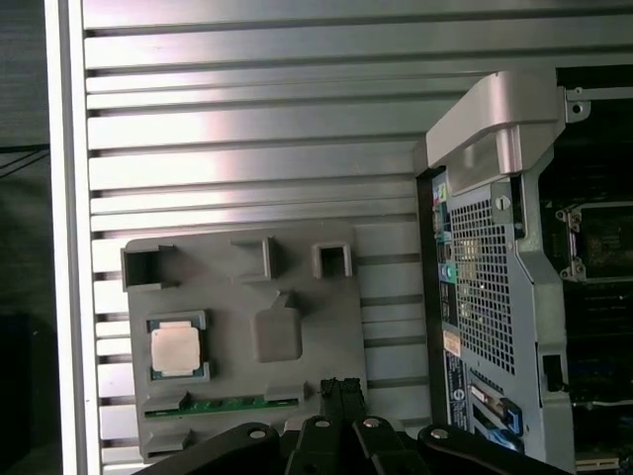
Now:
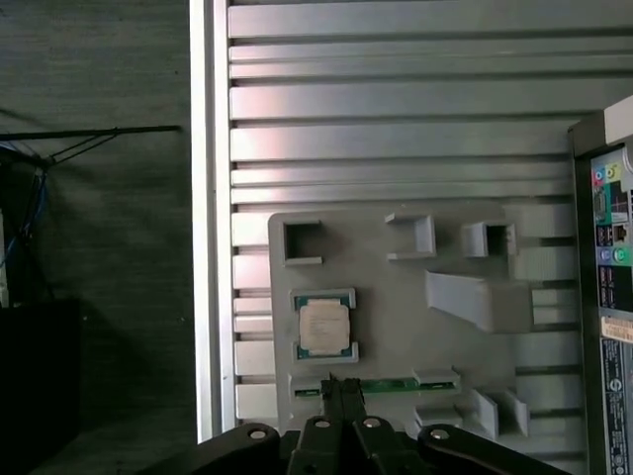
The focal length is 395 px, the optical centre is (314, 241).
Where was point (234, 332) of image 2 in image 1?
[98, 356]
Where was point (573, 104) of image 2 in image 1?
[420, 125]
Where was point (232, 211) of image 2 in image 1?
[93, 238]
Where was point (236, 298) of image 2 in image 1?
[99, 322]
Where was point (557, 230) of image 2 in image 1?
[407, 247]
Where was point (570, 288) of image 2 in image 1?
[419, 302]
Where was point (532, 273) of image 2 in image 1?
[388, 289]
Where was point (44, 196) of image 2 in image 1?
out of view
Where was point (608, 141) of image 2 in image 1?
[430, 163]
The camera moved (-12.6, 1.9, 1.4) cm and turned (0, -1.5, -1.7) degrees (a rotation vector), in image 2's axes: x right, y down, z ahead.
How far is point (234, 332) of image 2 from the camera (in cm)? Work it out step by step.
Same point in image 1: (98, 356)
Lens distortion: small
With the camera's turn undone = (98, 356) rotated by (0, 1.5, 1.7) degrees = (108, 348)
Parallax in x = 108 − 234 = -126 px
Pixels from centre = 108 − 314 = -206 px
Depth = (focal length × move right − pixels from centre × move ahead) ÷ parallax = (395 × (-12.6) − (-206) × 1.4) ÷ (-126) = (-4977 − (-288.4)) ÷ (-126) = -4688.6 ÷ (-126) = 37.2 cm
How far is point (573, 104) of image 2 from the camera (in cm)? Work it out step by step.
Same point in image 1: (420, 125)
Lens distortion: small
With the camera's turn undone = (420, 125) rotated by (0, 1.5, 1.7) degrees = (435, 127)
Parallax in x = 435 − 573 = -138 px
Pixels from centre = 435 − 314 = 121 px
Depth = (focal length × move right − pixels from centre × move ahead) ÷ parallax = (395 × (-12.6) − 121 × 1.4) ÷ (-138) = (-4977 − 169.4) ÷ (-138) = -5146.4 ÷ (-138) = 37.3 cm
